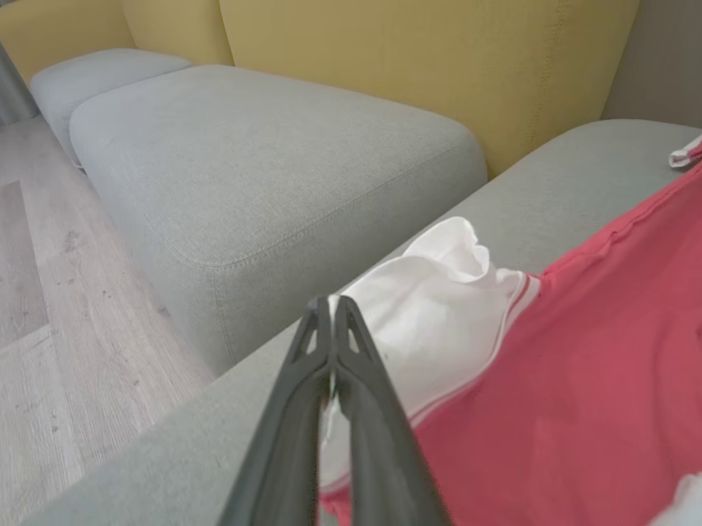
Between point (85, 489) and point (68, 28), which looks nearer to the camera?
point (85, 489)

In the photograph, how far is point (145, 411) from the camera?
627 mm

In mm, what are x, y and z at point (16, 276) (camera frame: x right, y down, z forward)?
(-999, 38, 980)

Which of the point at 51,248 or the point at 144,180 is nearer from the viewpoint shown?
the point at 144,180

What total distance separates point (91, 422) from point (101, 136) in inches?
24.03

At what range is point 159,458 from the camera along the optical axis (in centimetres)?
21.2

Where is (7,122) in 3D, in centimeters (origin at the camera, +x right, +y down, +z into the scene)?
(-245.5, -101.7, 236.0)

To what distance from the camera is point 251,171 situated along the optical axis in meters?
0.518

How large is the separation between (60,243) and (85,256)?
0.166 metres

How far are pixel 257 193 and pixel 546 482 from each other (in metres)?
0.429

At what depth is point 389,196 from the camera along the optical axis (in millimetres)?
518

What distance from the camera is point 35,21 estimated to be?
70.40 inches

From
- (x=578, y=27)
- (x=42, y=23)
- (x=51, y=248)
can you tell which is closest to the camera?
(x=578, y=27)

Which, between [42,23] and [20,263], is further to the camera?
[42,23]

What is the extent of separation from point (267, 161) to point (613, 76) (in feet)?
2.299

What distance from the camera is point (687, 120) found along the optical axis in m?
0.697

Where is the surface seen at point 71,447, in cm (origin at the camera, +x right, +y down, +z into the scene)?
(-49.8, 32.9, 57.8)

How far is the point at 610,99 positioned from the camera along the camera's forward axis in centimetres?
76.4

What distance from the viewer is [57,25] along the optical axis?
6.002 ft

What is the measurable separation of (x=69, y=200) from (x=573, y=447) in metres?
1.706

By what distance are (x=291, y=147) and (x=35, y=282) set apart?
0.931 m

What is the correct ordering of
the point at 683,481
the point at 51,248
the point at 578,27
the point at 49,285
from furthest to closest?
1. the point at 51,248
2. the point at 49,285
3. the point at 578,27
4. the point at 683,481

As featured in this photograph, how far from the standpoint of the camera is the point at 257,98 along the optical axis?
78.4cm
